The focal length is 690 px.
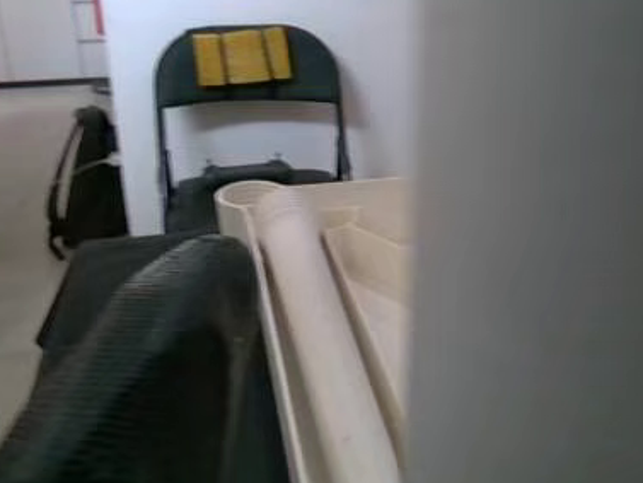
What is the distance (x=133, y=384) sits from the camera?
68mm

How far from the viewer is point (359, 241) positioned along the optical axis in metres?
0.49

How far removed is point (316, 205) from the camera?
1.772 ft

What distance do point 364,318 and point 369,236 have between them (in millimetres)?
89

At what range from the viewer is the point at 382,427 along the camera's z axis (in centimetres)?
31.2

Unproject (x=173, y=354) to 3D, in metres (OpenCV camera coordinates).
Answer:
(-0.015, 0.011, 0.073)

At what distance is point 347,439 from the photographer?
29.5 centimetres

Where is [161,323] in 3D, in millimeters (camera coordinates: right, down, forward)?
(-17, 9, 75)

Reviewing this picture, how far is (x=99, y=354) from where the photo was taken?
71 millimetres

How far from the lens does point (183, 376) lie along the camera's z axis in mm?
73

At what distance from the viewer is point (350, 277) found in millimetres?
463

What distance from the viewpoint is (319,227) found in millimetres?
502

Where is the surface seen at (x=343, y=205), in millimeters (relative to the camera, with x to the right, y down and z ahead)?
(20, -29, 554)
